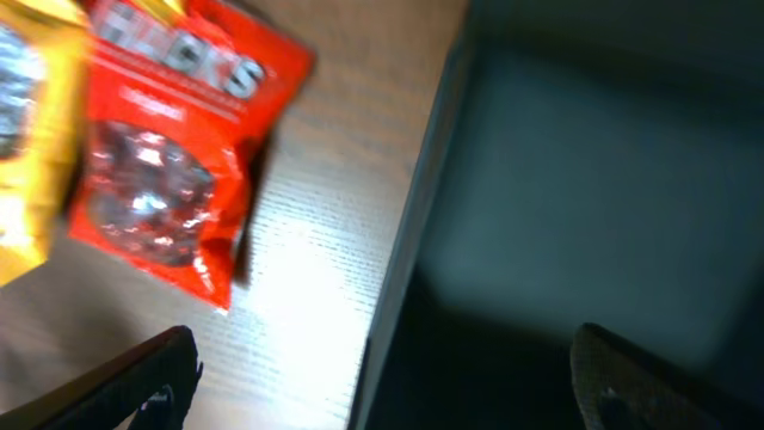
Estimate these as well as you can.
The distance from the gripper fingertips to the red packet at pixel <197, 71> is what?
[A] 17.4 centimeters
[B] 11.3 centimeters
A
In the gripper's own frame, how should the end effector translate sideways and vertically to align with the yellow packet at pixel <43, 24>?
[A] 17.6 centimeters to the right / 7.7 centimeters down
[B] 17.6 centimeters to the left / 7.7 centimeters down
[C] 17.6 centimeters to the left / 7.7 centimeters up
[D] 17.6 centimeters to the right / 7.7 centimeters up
C
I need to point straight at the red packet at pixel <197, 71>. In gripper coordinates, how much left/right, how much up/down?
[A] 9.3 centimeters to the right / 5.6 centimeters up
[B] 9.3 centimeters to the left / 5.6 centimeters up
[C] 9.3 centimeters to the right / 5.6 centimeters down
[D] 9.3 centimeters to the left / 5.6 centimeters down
B
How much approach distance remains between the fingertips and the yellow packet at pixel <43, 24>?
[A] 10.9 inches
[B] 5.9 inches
B
